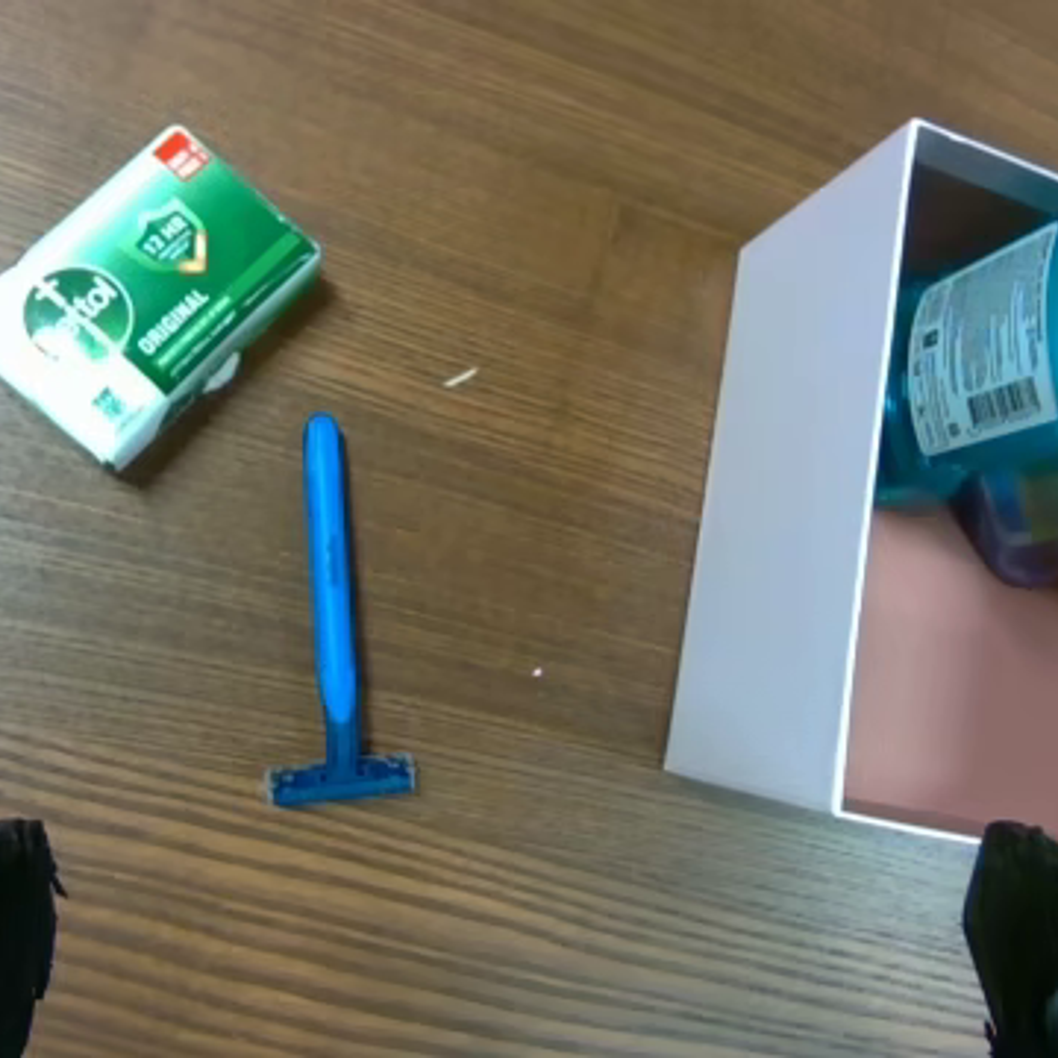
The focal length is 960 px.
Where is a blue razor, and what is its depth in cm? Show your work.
Location: (354, 777)
Opposite edges: (340, 430), (340, 797)
Span in the image = 797 - 430 = 367 px
Physical span: about 10.8 cm
Distance = focal length * physical span / span in the image = 960 * 10.8 / 367 = 28.3 cm
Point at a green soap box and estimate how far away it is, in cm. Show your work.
Location: (113, 324)
Opposite edges: (29, 400), (262, 198)
Span in the image = sqrt((262 - 29)^2 + (400 - 198)^2) = 308 px
Physical span: about 8.5 cm
Distance = focal length * physical span / span in the image = 960 * 8.5 / 308 = 26.5 cm
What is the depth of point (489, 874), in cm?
29.3
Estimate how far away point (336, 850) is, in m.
0.281
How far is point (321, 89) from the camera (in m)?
0.311
